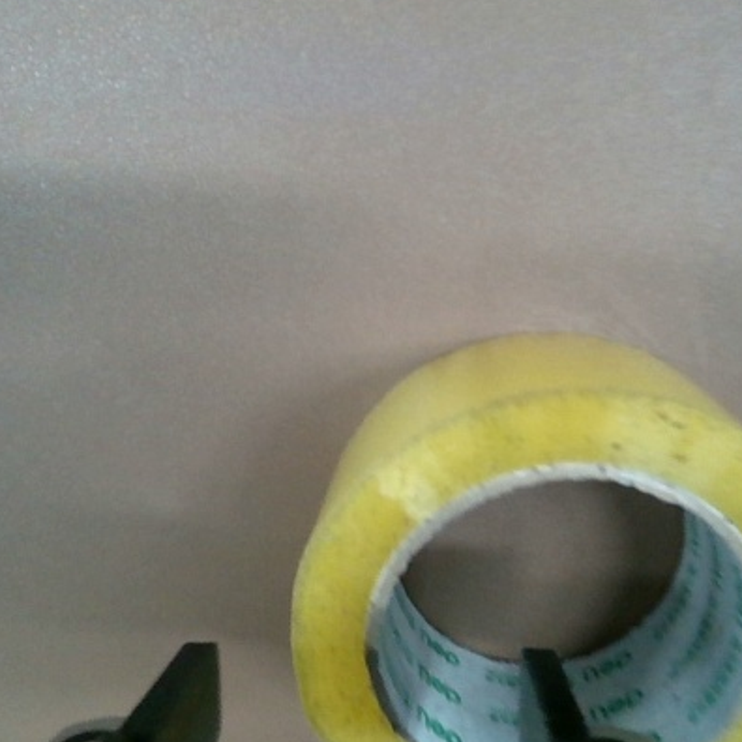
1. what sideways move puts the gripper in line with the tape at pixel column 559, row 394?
Right by 1.4 inches
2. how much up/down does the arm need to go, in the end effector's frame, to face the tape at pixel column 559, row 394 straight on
Up by 2.8 inches
